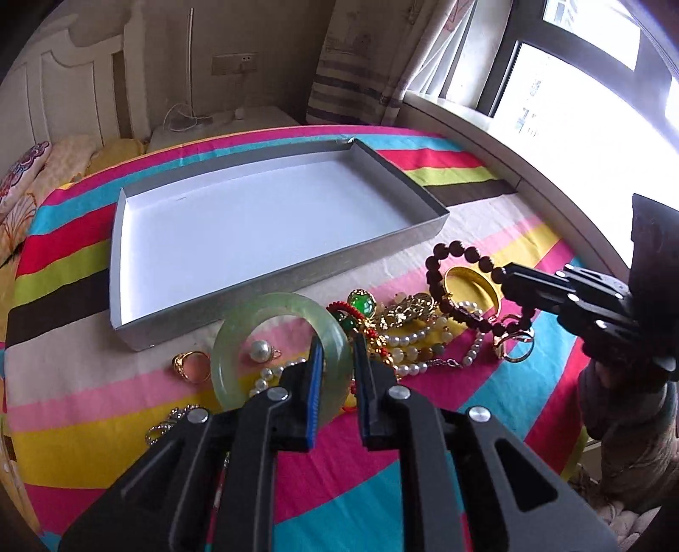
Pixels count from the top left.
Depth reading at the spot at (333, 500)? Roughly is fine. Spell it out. ten centimetres
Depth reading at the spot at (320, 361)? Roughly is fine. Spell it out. ten centimetres
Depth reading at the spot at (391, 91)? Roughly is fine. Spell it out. fifty-four centimetres
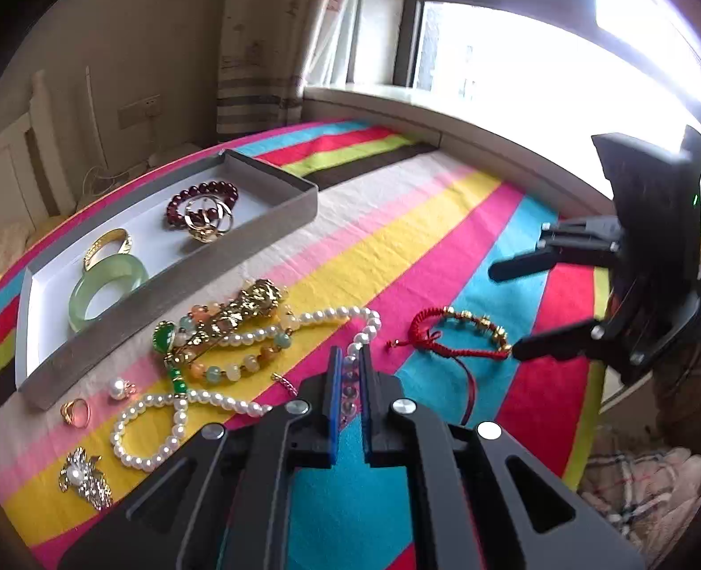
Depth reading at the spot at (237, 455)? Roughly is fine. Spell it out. six centimetres
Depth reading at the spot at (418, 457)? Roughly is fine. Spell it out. six centimetres
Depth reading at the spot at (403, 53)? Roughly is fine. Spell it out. sixty-nine centimetres
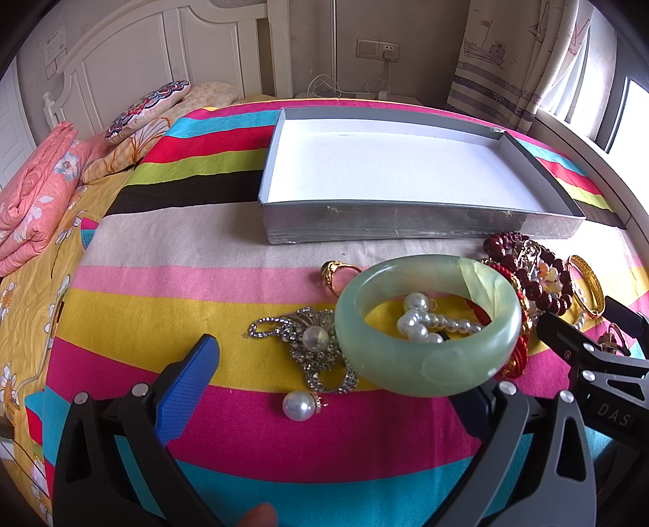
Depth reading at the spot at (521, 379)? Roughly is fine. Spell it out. nine centimetres
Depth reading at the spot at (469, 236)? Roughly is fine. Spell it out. fifteen centimetres
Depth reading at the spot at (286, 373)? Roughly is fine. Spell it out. eleven centimetres
